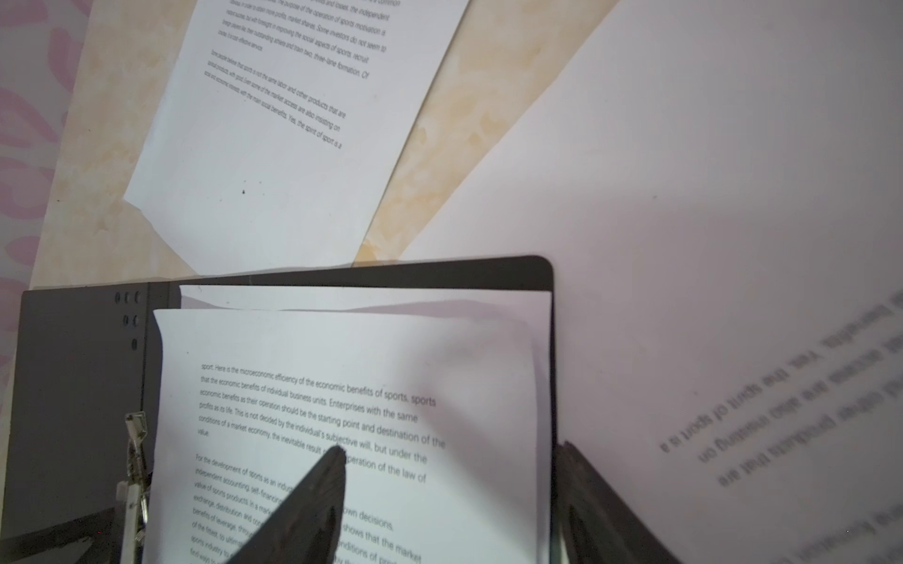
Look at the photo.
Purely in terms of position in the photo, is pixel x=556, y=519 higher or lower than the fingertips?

lower

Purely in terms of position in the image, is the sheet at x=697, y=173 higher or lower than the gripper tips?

higher

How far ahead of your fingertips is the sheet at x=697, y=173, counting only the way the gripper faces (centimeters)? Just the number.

3.1

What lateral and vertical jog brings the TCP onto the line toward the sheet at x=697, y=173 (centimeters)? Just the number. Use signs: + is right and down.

+7.2, -7.3

